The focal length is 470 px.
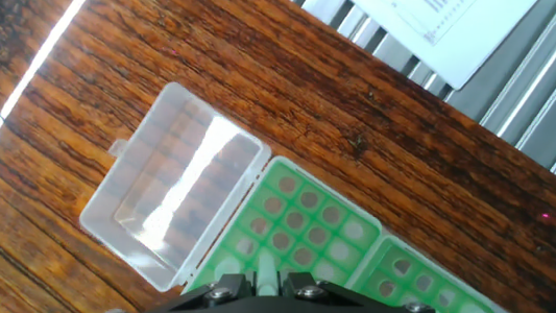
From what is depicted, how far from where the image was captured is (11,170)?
1.495 feet

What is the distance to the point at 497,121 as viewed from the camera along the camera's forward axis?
43.8 cm

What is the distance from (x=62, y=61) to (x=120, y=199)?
16.8cm

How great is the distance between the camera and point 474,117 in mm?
438

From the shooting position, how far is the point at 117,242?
0.368m

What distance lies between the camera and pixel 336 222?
310 millimetres

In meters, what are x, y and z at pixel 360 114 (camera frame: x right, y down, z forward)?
(0.077, -0.040, 0.440)

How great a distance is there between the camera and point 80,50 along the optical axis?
17.58 inches

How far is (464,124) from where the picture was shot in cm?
43.7

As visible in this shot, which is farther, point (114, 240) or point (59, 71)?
point (59, 71)

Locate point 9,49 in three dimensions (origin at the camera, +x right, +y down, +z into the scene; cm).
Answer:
(-25.5, -10.2, 44.9)

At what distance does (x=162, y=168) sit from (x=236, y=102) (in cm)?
9.2

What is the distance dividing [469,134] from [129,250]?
31.5 cm

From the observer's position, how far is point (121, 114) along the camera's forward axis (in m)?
0.449

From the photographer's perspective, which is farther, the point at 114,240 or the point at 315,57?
the point at 315,57

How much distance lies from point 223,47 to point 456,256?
292 mm

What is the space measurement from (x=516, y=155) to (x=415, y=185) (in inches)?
3.75

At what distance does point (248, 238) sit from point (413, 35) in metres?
0.251

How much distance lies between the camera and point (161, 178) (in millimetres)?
439

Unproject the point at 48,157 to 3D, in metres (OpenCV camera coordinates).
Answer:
(-0.220, 0.000, 0.453)
